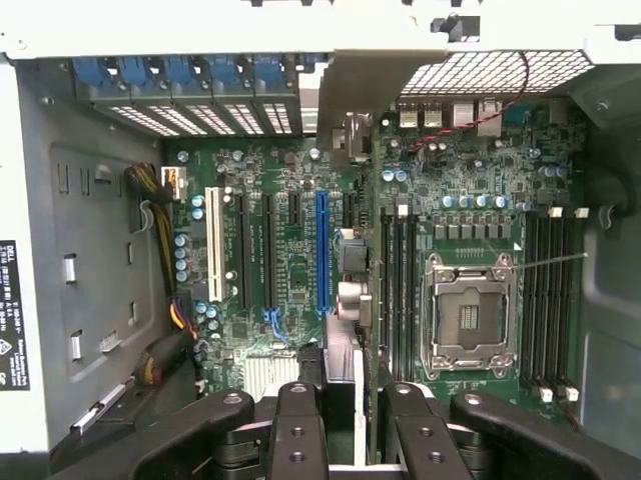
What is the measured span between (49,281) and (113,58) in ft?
0.344

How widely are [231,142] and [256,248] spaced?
0.272 ft

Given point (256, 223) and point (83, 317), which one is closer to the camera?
point (83, 317)

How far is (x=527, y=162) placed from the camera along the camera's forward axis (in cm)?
30.4

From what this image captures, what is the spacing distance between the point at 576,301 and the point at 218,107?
11.99 inches

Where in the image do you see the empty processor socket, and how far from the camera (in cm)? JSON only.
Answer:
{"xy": [470, 315], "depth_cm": 31.1}

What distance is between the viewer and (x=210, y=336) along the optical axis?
31.1cm

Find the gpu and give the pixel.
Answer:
[353,291]

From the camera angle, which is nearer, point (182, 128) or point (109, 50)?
point (109, 50)

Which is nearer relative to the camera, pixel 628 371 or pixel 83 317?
pixel 83 317

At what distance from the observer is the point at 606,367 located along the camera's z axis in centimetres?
29.1

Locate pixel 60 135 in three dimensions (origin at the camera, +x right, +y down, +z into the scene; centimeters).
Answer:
(-12.0, -5.1, 18.0)

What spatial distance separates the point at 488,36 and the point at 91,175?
0.650 ft

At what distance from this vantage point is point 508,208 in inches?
12.06

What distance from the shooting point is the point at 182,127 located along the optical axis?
0.853ft

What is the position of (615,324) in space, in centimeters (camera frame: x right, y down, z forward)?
(21.4, 5.8, 28.2)

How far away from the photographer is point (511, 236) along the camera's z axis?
309 millimetres

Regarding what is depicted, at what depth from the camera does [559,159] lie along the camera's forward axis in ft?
0.999

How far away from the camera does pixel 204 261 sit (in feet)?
0.998
